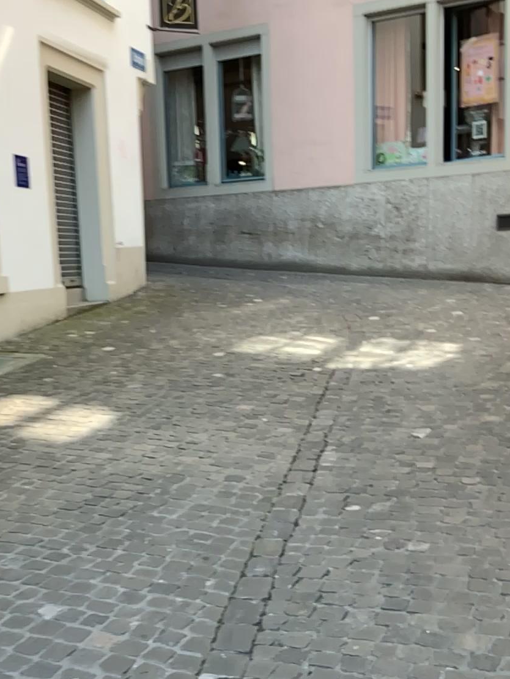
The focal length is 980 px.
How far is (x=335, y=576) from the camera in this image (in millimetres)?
3406

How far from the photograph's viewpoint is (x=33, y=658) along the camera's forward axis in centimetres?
287

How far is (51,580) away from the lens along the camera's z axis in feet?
11.2

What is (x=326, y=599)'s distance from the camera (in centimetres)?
323

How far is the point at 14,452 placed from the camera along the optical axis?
4954mm

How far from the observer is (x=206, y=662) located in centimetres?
285

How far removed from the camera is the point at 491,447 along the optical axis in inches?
187

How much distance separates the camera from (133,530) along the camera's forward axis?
12.8 ft

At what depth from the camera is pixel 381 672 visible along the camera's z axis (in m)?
2.70
